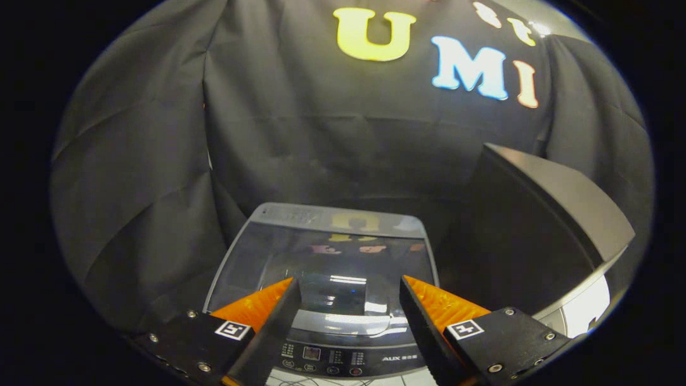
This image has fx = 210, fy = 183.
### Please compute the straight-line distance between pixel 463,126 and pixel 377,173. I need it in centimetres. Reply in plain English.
Roughly 43.3 centimeters.

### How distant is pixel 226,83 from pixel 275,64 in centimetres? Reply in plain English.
Roughly 18.7 centimeters.

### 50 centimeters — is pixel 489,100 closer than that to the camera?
no

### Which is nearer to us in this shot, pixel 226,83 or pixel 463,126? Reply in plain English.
Pixel 226,83 is closest.

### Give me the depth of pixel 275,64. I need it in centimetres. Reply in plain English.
Close to 55.8 centimeters.

